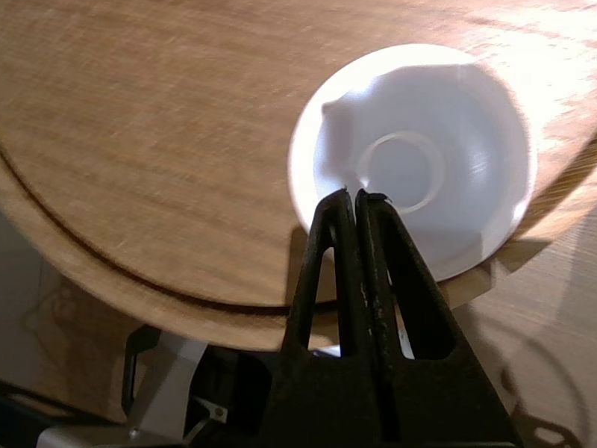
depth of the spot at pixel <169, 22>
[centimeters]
around 23.6 centimeters
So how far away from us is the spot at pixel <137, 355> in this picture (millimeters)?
around 752 millimeters
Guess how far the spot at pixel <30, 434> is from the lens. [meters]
around 0.452 meters
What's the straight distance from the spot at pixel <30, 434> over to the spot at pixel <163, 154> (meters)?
around 0.365 meters
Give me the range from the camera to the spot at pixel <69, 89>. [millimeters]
around 255 millimeters
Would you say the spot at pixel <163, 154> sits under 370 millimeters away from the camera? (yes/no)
yes
